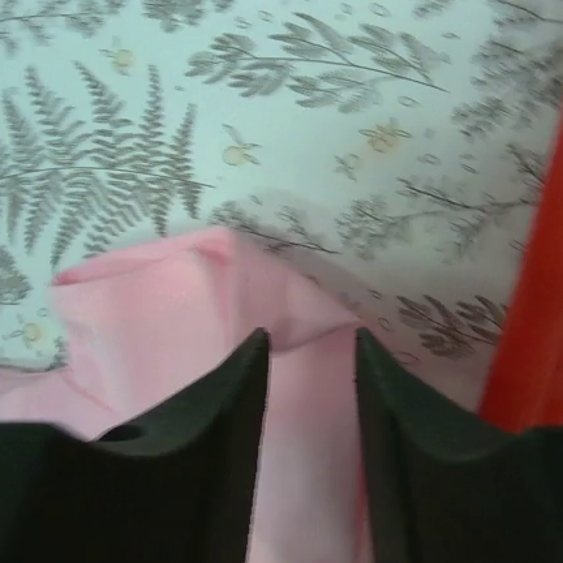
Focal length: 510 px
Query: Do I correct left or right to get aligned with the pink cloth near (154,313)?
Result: left
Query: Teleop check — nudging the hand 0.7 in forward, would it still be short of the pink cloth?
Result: yes
